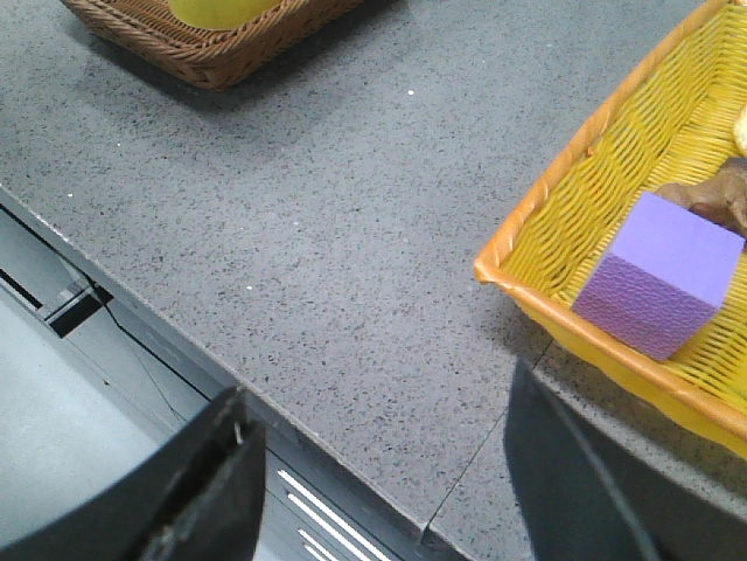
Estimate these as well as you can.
Does the yellow basket at (660, 131) lie to the left of the gripper?
[A] Yes
[B] No
[B]
so is the purple sponge block at (660, 281) within 10 cm of the fingertips in a straight line or what?
[A] No
[B] Yes
[A]
For moving the purple sponge block at (660, 281) to the yellow basket at (660, 131), state the direction in the image: up or down.
[A] down
[B] up
[B]
If the yellow basket at (660, 131) stays put, does the purple sponge block at (660, 281) need a nudge closer to the camera or farther from the camera to meet it?
[A] closer
[B] farther
[B]
